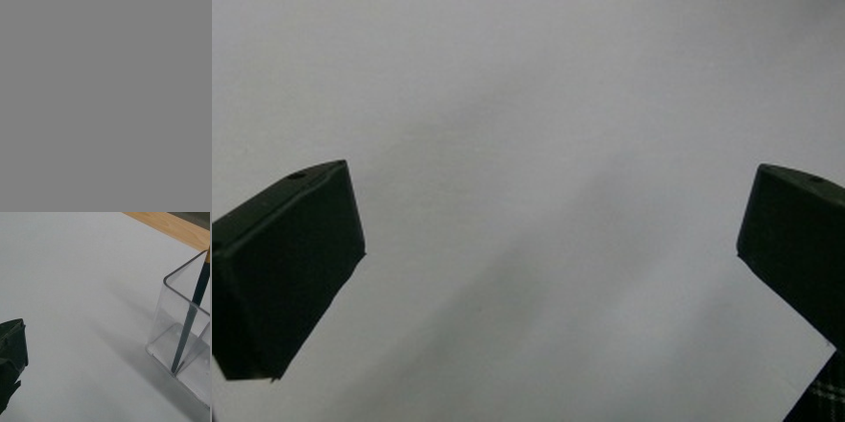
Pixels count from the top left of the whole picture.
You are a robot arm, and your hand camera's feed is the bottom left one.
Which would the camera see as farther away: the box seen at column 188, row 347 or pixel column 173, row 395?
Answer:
Pixel column 173, row 395 is deeper.
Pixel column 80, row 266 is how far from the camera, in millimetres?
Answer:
Roughly 318 mm.
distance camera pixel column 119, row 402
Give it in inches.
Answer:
That's 7.8 in.
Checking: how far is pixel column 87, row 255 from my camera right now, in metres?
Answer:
I'd estimate 0.332 m.
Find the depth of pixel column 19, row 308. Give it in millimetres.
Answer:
I'd estimate 271 mm.
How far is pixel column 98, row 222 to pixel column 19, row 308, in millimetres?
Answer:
Around 229 mm.
